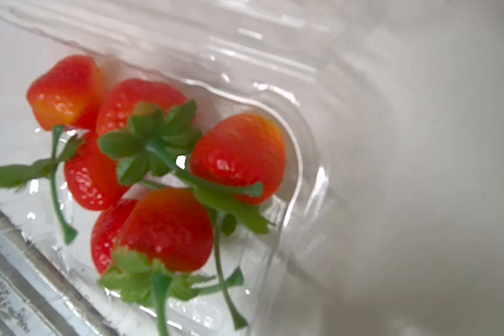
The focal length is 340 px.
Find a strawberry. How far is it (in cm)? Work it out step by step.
Position in the image: (67, 93)
Edges: (65, 57), (66, 126)
Size in pixels = √((66 - 65)² + (126 - 57)²) = 69 px
Actual size ≈ 2.0 cm
Distance = focal length × actual size / size in pixels = 340 × 2.0 / 69 = 9.9 cm
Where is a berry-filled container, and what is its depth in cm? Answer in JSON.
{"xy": [167, 110], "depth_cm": 9.4}
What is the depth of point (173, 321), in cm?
12.5
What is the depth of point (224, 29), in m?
0.10
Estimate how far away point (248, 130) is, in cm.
8.9
